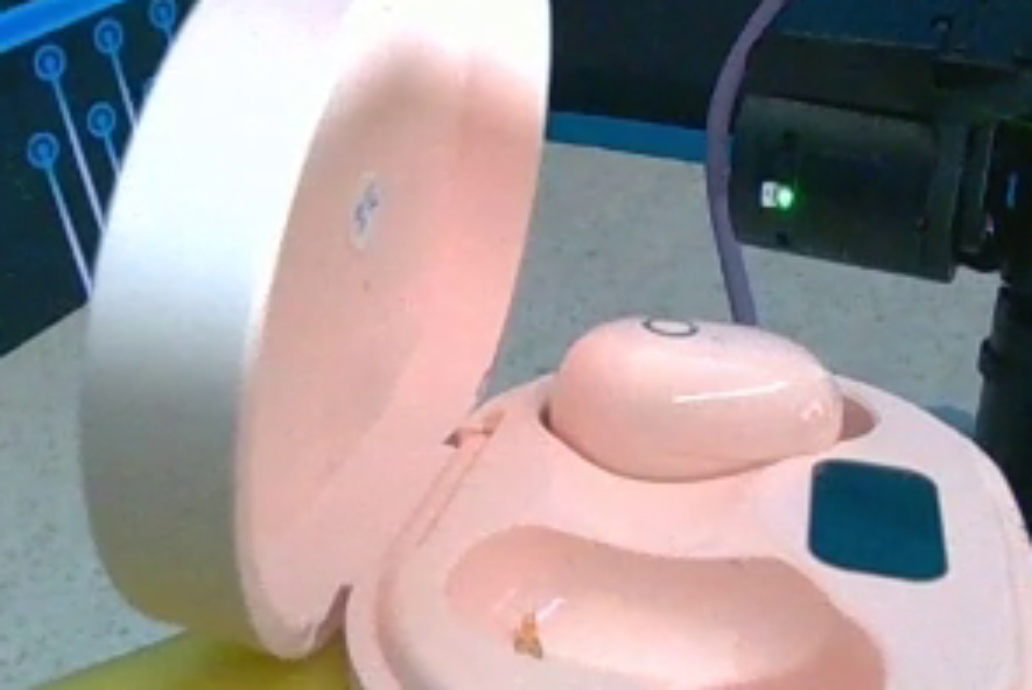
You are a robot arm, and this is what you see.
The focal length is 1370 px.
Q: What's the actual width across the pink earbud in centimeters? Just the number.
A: 1.1
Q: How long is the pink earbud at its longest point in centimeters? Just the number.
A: 2.1
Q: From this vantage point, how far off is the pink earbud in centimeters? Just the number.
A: 9.1
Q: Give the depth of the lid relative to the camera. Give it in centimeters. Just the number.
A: 7.6
